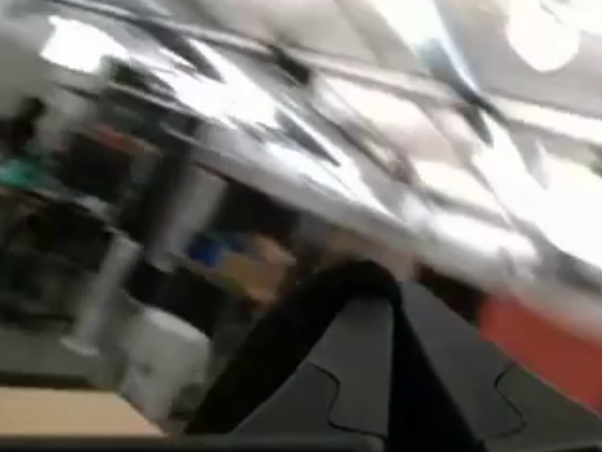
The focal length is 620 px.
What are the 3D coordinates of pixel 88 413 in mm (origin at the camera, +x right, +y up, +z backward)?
(-490, -431, -1461)

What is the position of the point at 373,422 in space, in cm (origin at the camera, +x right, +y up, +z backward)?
(0.7, -1.9, -6.1)

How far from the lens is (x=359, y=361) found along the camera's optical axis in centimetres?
7.3

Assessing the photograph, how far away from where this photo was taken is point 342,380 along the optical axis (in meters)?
0.069

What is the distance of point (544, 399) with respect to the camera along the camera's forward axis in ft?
0.210

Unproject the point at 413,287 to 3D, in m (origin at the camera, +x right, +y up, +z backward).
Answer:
(0.019, -0.010, -0.102)

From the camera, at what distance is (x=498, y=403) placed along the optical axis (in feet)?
0.208

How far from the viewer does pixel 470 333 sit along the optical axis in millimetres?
82

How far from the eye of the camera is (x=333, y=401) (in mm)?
64

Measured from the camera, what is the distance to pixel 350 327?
84mm

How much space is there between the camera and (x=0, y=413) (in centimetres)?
127.8

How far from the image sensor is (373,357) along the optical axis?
0.245ft
